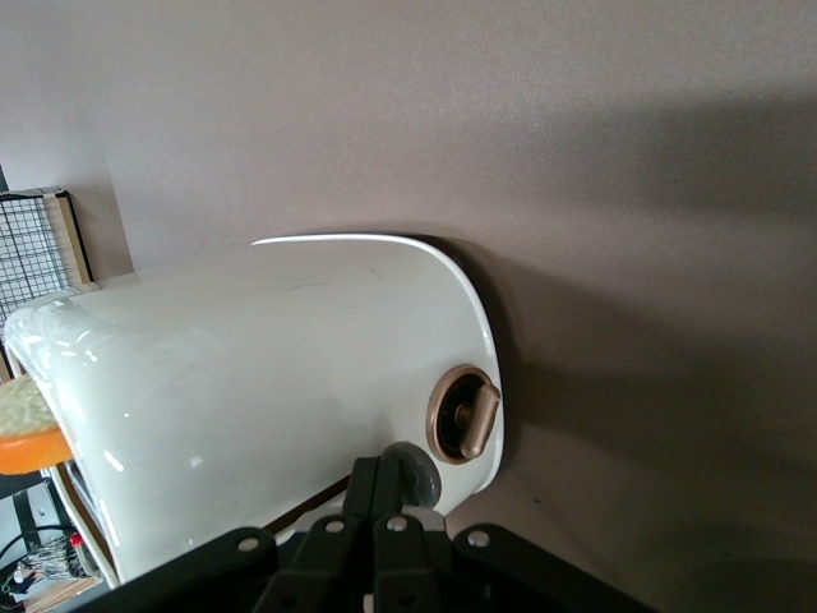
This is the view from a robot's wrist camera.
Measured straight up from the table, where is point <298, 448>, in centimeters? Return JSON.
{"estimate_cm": 11.3}
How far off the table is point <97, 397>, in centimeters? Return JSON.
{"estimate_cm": 15.5}
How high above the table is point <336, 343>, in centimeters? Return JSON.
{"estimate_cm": 8.7}
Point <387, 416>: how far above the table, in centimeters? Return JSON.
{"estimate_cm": 7.8}
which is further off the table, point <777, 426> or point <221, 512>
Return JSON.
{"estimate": "point <221, 512>"}
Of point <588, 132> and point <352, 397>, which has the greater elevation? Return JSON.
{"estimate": "point <352, 397>"}
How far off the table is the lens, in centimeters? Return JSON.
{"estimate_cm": 17.5}
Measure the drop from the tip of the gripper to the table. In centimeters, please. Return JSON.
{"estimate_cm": 9.5}
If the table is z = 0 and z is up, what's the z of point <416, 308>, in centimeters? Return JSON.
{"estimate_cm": 4.8}
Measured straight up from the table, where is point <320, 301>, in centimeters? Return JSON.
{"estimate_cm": 8.2}
